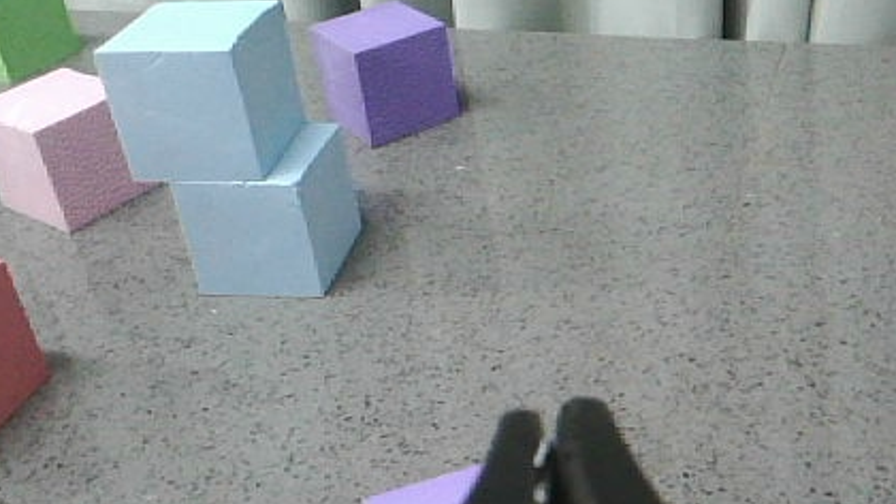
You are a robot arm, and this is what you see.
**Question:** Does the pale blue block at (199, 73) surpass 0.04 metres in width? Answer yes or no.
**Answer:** yes

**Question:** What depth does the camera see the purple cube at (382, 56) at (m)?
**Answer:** 0.590

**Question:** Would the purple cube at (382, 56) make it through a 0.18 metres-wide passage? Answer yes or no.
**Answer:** yes

